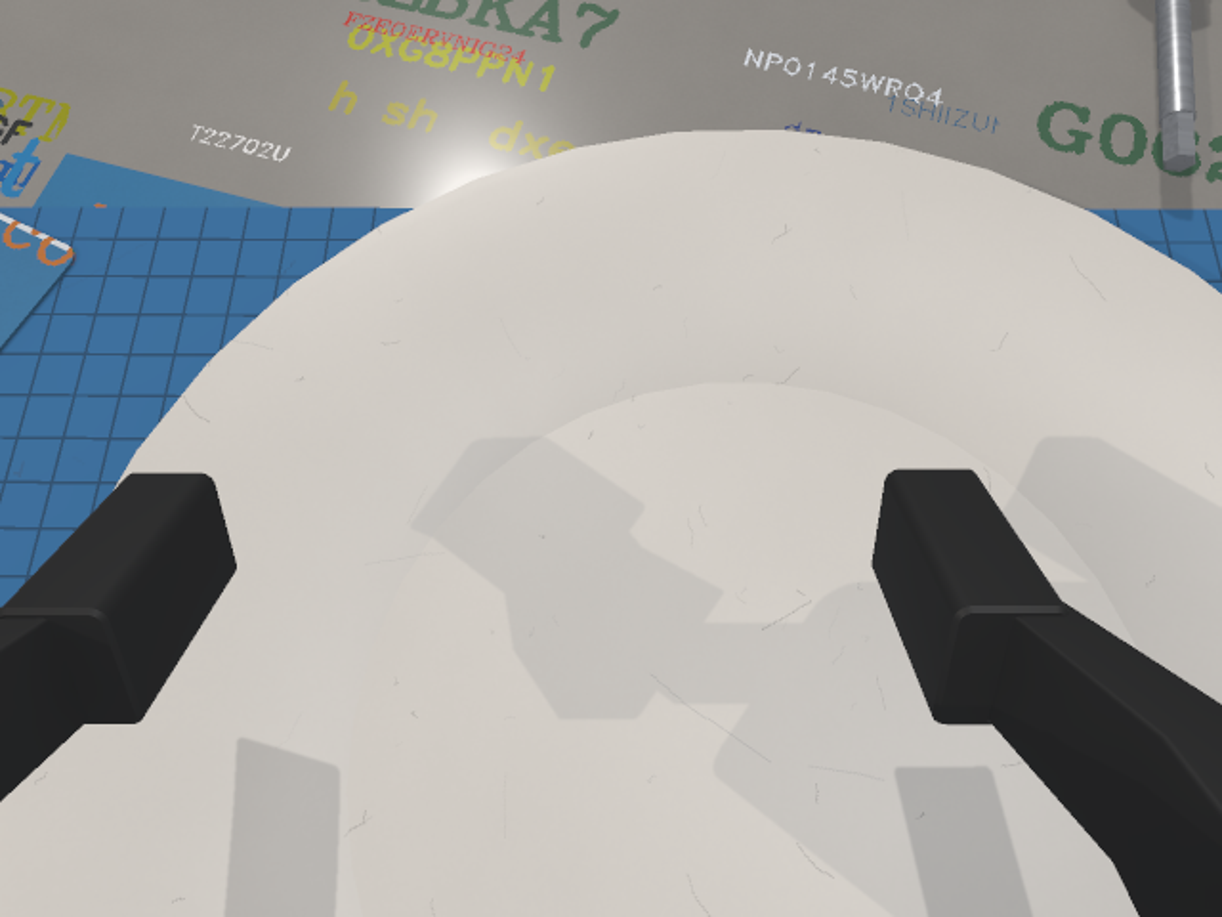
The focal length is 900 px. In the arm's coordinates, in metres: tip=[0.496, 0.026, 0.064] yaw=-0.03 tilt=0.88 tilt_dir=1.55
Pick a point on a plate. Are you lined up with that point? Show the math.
Plate: at (648, 551)
Spot straight below the gripper: (569, 584)
Offset right in the image ≈ 0.013 m
Offset up in the image ≈ 0.005 m
Image right, in the arm's axes = (cos(yaw), sin(yaw)) = (cos(-0.03), sin(-0.03)) = (1.000, -0.030)
Image up, in the arm's axes = (-sin(yaw), cos(yaw)) = (0.030, 1.000)
Move = offset right × image right + offset up × image up = 0.013 × (1.000, -0.030) + 0.005 × (0.030, 1.000) = (0.013, 0.005) m
Goal = tip + move = (0.496, 0.026) + (0.013, 0.005) = (0.509, 0.031) m
Length of the move = √(0.013² + 0.005²) = 0.014 m
Lined up (within 0.02 m)? 0.014 < 0.02, so yes
